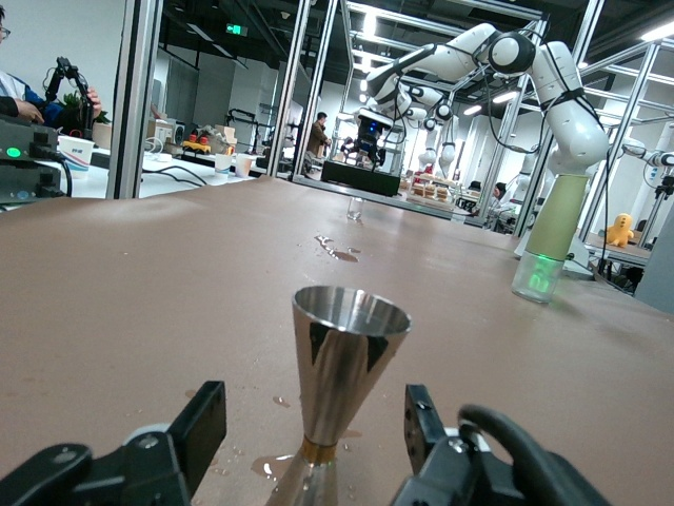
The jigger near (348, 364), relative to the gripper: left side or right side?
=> right
